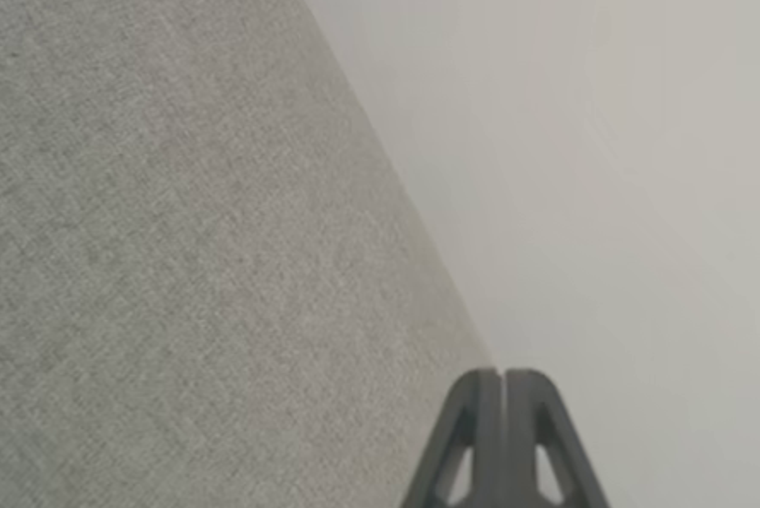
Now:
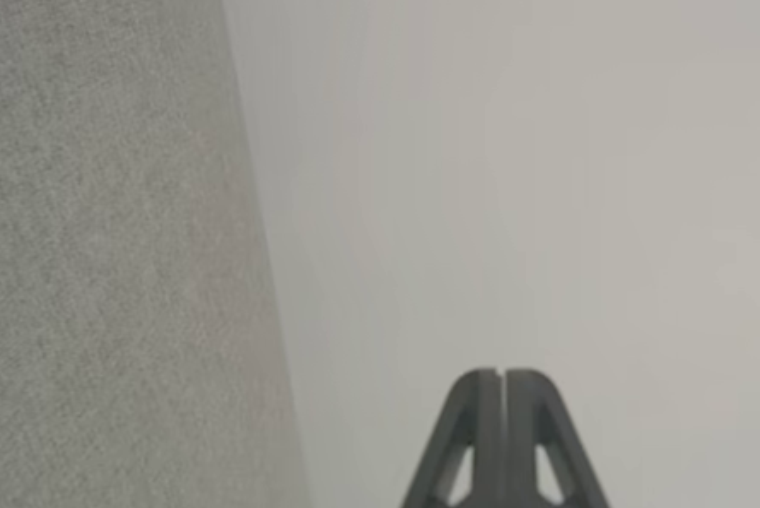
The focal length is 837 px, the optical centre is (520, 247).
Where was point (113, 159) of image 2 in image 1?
[303, 252]
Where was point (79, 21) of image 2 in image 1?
[244, 151]
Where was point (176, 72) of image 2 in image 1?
[334, 167]
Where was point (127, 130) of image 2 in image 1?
[307, 226]
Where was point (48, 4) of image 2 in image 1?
[216, 145]
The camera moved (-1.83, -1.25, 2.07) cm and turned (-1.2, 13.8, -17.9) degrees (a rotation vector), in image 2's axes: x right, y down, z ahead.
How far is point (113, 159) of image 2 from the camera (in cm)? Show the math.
In image 1: (303, 252)
Lens distortion: small
With the camera's turn undone = (303, 252) rotated by (1.2, -13.8, 17.9) degrees = (85, 127)
Shift in y = 127 - 159 = -32 px
Pixels from centre = 127 - 247 = -120 px
Depth = (focal length × move down - pixels from centre × move ahead) / shift = (837 × (-1.25) - (-120) × 2.07) / (-32) = (-1046.25 - (-248.4)) / (-32) = -797.85 / (-32) = 24.9 cm
